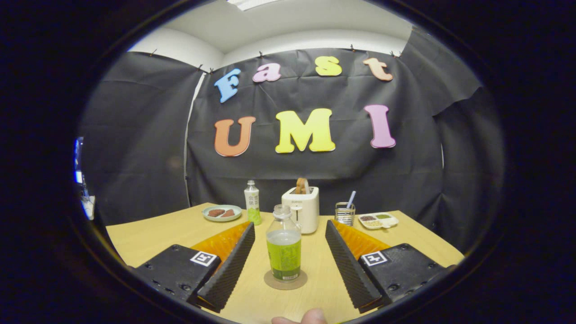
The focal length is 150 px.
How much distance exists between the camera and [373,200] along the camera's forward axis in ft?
2.20

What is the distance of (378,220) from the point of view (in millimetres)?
487

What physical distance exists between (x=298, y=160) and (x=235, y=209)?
457 mm

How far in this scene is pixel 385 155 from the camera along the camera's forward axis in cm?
65.9

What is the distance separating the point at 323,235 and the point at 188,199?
1.08 meters

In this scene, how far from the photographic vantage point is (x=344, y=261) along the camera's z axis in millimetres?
78

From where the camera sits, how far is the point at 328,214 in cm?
72.7

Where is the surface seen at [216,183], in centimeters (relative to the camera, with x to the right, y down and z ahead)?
(-51.1, 14.7, 88.2)

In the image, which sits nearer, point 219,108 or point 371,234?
point 371,234

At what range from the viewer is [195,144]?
93.5cm

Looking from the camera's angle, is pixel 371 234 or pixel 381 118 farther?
pixel 381 118

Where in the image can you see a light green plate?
(222, 213)

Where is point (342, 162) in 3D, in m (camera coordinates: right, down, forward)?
(0.261, -0.013, 0.717)

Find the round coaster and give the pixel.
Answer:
(285, 281)

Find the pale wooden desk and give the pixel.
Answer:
(153, 236)

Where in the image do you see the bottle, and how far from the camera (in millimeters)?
[284, 245], 208 millimeters

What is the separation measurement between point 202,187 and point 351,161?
3.359 feet

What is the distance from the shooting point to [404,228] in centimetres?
38.8

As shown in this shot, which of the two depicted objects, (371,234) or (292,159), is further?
(292,159)

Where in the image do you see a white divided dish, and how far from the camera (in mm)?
(378, 220), 487 mm

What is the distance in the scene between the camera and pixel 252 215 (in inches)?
21.30

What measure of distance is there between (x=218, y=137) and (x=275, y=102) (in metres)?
0.48

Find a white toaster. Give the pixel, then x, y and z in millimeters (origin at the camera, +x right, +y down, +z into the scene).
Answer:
(302, 208), at (36, 167, 468)
